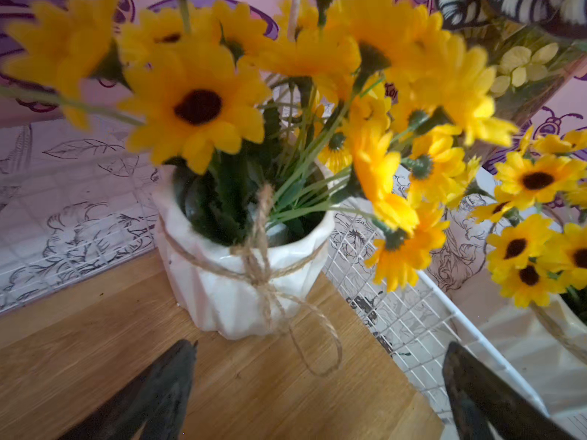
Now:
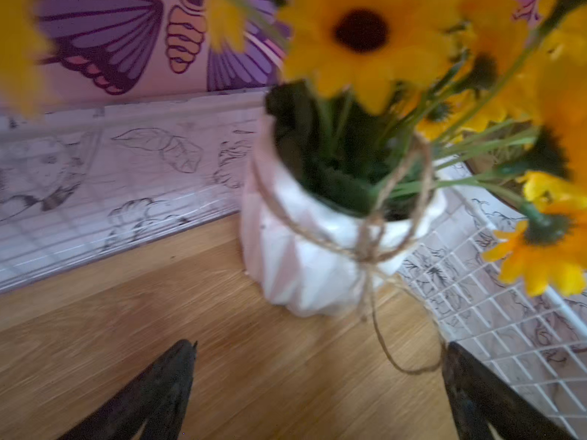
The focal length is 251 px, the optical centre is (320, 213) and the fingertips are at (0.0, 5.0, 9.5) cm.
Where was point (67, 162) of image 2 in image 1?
out of view
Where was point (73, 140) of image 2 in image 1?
[2, 157]
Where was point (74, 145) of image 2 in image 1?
[3, 161]
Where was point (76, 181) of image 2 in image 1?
[8, 194]
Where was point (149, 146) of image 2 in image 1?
[83, 158]
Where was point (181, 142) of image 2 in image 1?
[115, 150]
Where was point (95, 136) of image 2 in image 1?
[25, 151]
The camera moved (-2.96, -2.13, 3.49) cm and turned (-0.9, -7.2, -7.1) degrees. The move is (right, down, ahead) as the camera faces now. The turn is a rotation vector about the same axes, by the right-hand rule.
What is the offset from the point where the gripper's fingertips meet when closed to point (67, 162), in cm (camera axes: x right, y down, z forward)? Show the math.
Same point in image 1: out of view, so can't triangulate
Depth by eye ≈ 17.4 cm
Right of the camera ≈ -17.5 cm
Down from the camera ≈ -3.3 cm
From the fingertips = (right, down, depth) - fingertips = (-17.5, -3.3, 17.4) - (0.0, 5.0, 9.5) = (-17.5, -8.3, 7.9) cm
Between the fingers? no
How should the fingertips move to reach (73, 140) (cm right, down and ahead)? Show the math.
Same point in image 1: (2, 157)
Lens distortion: small, but non-square pixels can throw off triangulation
Depth by eye ≈ 18.2 cm
Right of the camera ≈ -17.9 cm
Down from the camera ≈ -4.9 cm
From the fingertips = (right, down, depth) - fingertips = (-17.9, -4.9, 18.2) - (0.0, 5.0, 9.5) = (-17.9, -9.9, 8.7) cm
Between the fingers? no
